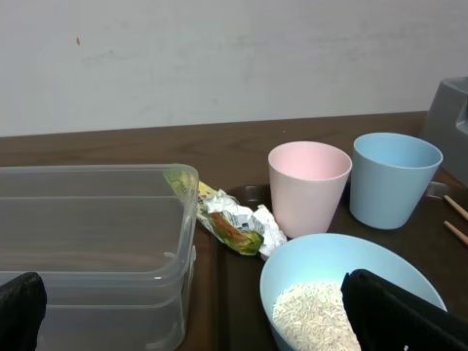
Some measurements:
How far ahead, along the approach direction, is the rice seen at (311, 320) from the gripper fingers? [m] Roughly 0.095 m.
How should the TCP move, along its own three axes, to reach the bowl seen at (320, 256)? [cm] Move 10.6 cm right, 10.5 cm down and 13.8 cm forward.
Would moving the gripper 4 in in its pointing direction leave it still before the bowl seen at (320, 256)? yes
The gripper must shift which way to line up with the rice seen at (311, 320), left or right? The rice seen at (311, 320)? right.
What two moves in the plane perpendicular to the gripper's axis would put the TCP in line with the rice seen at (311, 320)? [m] Aligning the claw with the rice seen at (311, 320) in the gripper frame takes 0.089 m right and 0.130 m down.
